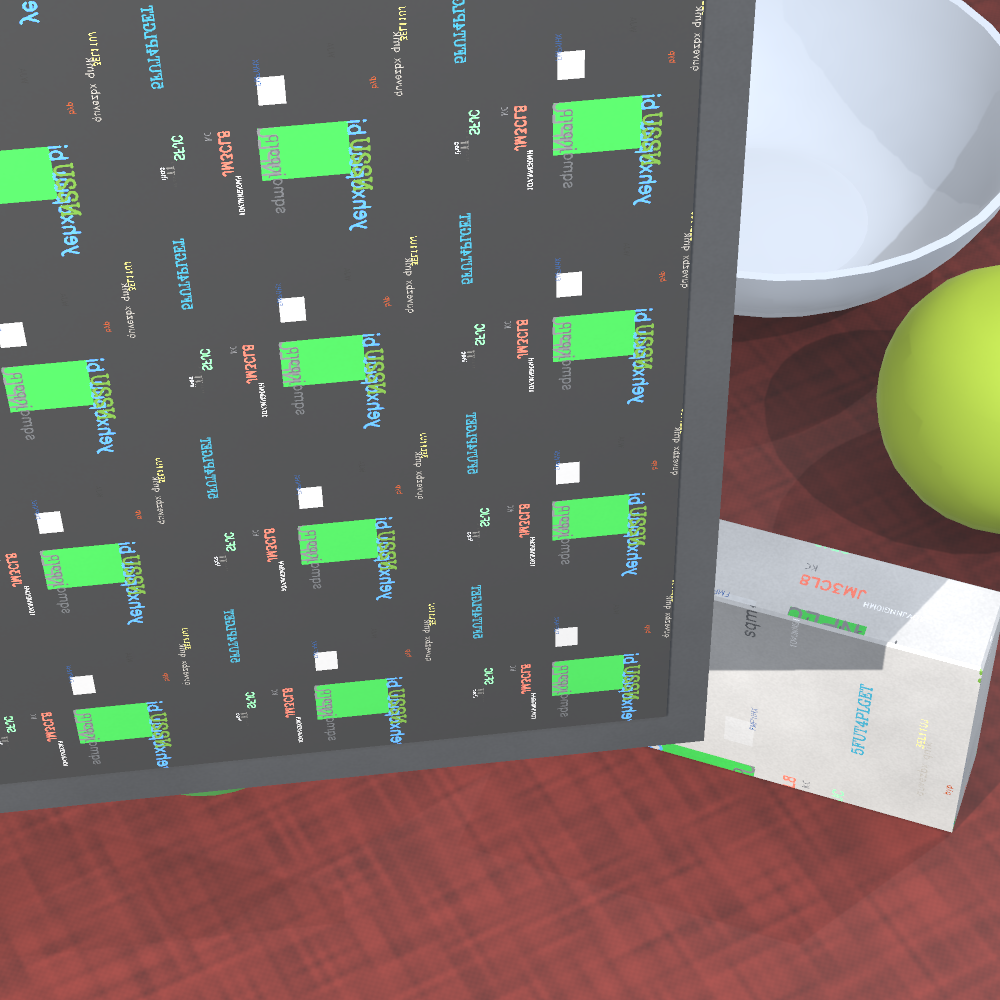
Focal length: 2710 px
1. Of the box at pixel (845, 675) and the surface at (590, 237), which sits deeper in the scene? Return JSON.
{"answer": "box at pixel (845, 675)"}
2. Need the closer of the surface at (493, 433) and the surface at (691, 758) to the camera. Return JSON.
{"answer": "surface at (493, 433)"}
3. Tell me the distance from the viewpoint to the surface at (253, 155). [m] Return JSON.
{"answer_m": 0.468}
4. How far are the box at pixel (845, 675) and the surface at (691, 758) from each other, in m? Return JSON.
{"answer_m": 0.065}
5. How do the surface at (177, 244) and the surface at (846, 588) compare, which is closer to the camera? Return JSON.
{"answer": "surface at (177, 244)"}
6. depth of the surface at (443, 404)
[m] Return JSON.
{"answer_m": 0.519}
